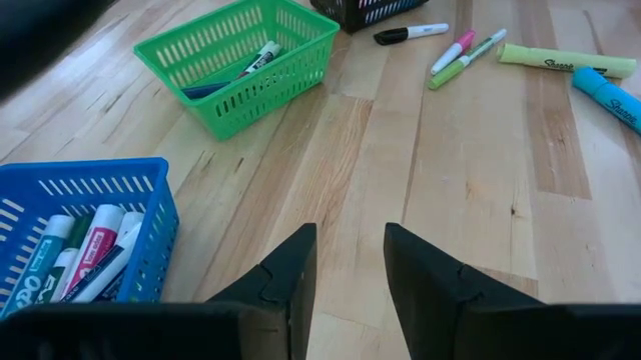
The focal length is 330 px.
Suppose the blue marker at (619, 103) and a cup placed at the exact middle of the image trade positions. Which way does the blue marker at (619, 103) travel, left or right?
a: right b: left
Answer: b
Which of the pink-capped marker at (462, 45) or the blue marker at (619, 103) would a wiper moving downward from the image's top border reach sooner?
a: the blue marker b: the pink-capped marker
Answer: b
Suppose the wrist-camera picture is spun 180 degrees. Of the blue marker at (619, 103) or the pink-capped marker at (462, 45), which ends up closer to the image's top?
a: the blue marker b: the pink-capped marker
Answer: a
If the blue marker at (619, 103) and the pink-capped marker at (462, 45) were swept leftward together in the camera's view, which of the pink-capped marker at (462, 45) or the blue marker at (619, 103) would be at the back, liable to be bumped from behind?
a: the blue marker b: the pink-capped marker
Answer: a
